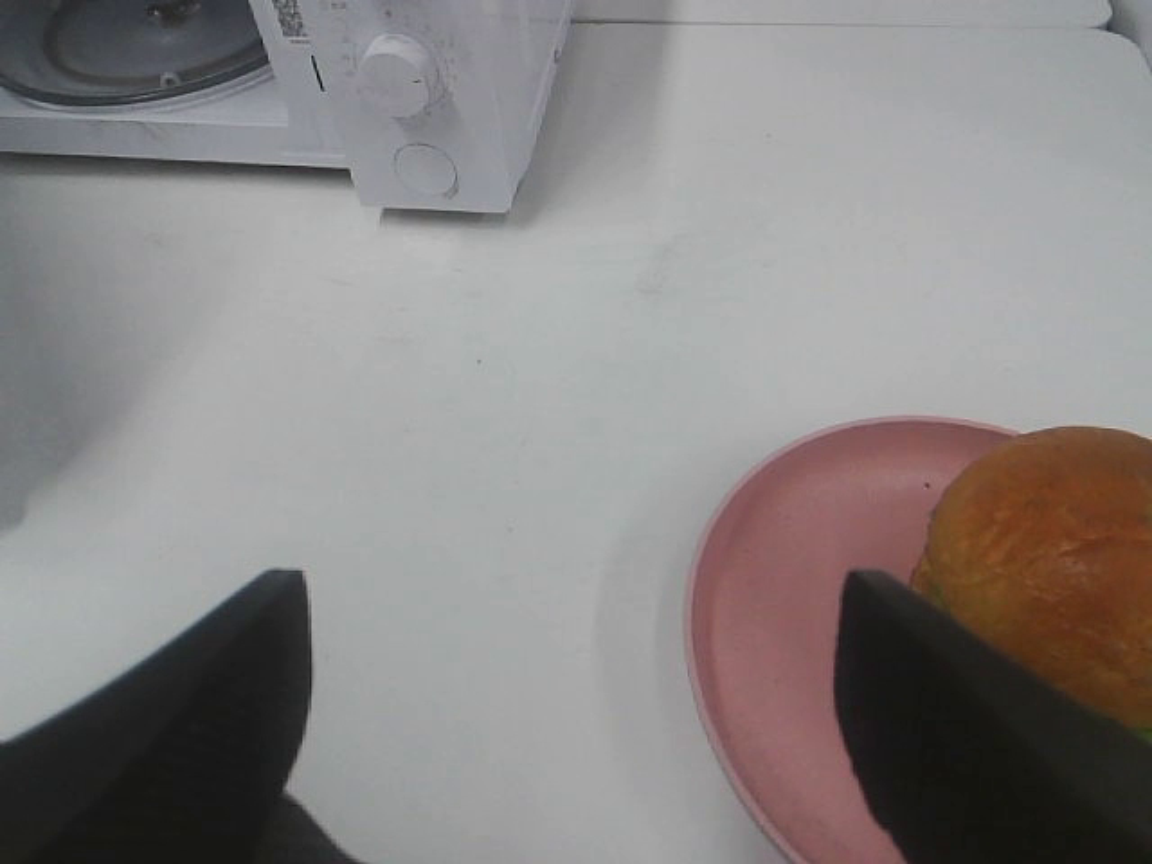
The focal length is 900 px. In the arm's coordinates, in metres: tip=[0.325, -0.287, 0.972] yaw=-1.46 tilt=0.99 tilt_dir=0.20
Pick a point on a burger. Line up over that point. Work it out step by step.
Burger: at (1053, 548)
Where the gripper would land: below the image
Error right in the image ≈ 0.134 m
Error up in the image ≈ 0.079 m
Image right, in the arm's axes = (cos(yaw), sin(yaw)) = (cos(-1.46), sin(-1.46)) = (0.111, -0.994)
Image up, in the arm's axes = (-sin(yaw), cos(yaw)) = (0.994, 0.111)
Move = error right · image right + error up · image up = 0.134 · (0.111, -0.994) + 0.079 · (0.994, 0.111) = (0.093, -0.124) m
Goal = tip + move = (0.325, -0.287) + (0.093, -0.124) = (0.418, -0.411) m
Distance to move = √(0.093² + (-0.124)²) = 0.155 m
Lined up already (within 0.02 m)? 0.155 ≥ 0.02, so no
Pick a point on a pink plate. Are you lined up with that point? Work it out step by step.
Pink plate: at (794, 594)
Where the gripper would land: below the image
Error right in the image ≈ 0.066 m
Error up in the image ≈ 0.101 m
Image right, in the arm's axes = (cos(yaw), sin(yaw)) = (cos(-1.46), sin(-1.46)) = (0.111, -0.994)
Image up, in the arm's axes = (-sin(yaw), cos(yaw)) = (0.994, 0.111)
Move = error right · image right + error up · image up = 0.066 · (0.111, -0.994) + 0.101 · (0.994, 0.111) = (0.108, -0.054) m
Goal = tip + move = (0.325, -0.287) + (0.108, -0.054) = (0.433, -0.341) m
Distance to move = √(0.108² + (-0.054)²) = 0.121 m
Lined up (within 0.02 m)? 0.121 ≥ 0.02, so no
